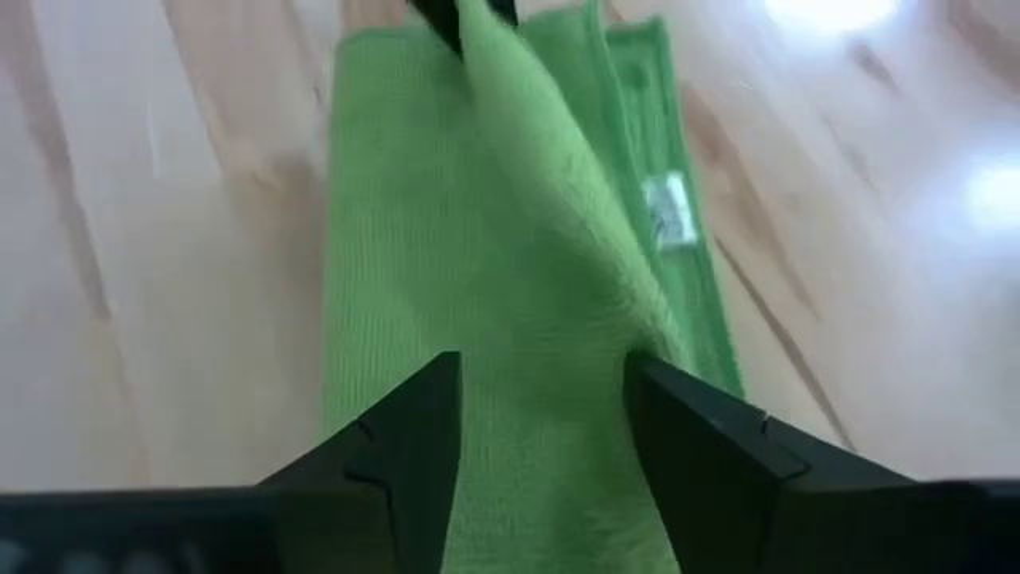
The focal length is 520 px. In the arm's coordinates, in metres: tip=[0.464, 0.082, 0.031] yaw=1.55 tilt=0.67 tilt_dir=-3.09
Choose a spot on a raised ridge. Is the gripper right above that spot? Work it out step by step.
Raised ridge: pixel (542, 176)
Where the gripper would land: (555, 382)
Offset right in the image: about -0.003 m
Offset up in the image: about 0.042 m
Image right, in the arm's axes = (cos(yaw), sin(yaw)) = (cos(1.55), sin(1.55)) = (0.021, 1.000)
Image up, in the arm's axes = (-sin(yaw), cos(yaw)) = (-1.000, 0.021)
Move = offset right * image right + offset up * image up = -0.003 * (0.021, 1.000) + 0.042 * (-1.000, 0.021) = (-0.042, -0.002) m
Goal = tip + move = (0.464, 0.082) + (-0.042, -0.002) = (0.422, 0.080) m
Distance to move = sqrt((-0.042)^2 + (-0.002)^2) = 0.042 m
Lined up (within 0.02 m)? 0.042 >= 0.02, so no
